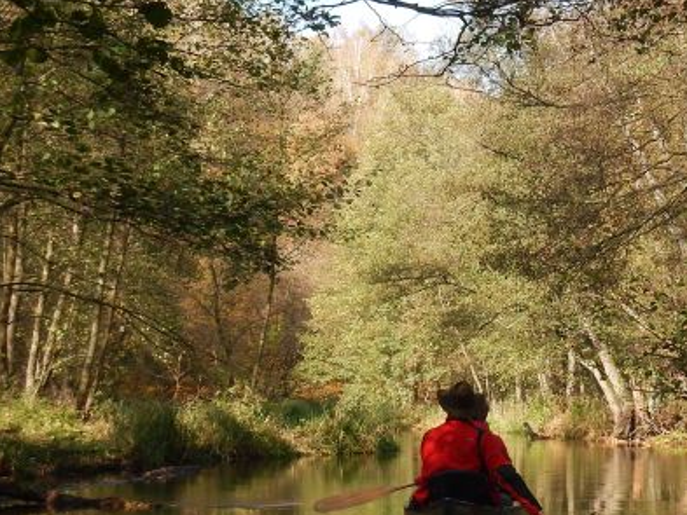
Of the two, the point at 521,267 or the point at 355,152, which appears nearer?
the point at 521,267

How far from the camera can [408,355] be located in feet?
134

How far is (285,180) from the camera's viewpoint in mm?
17009

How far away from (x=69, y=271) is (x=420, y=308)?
13.8m

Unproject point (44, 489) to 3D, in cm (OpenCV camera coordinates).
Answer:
(-388, 304, 1876)

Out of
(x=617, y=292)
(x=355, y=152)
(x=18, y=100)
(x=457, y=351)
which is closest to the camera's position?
(x=18, y=100)

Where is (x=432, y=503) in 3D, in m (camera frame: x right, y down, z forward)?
(0.72, 1.99, 11.23)

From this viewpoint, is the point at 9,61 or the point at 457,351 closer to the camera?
the point at 9,61

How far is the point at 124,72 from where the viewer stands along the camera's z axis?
7100 mm

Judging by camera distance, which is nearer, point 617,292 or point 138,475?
point 617,292

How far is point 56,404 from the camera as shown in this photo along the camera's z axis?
990 inches

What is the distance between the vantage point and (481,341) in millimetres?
38564

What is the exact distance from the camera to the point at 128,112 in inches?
506

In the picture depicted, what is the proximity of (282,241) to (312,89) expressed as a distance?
2363 cm

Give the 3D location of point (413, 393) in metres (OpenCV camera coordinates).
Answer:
(2.24, 4.36, 44.61)

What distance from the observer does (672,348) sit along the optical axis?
1386 centimetres

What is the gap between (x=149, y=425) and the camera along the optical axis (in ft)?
79.1

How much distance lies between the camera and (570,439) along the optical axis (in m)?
38.2

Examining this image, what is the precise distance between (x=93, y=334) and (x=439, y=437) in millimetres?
16697

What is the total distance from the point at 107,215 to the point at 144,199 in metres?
0.71

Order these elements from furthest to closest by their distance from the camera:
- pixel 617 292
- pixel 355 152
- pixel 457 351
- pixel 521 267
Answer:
pixel 355 152 > pixel 457 351 > pixel 521 267 > pixel 617 292

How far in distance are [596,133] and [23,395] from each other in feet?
35.2

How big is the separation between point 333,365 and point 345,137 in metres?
13.7
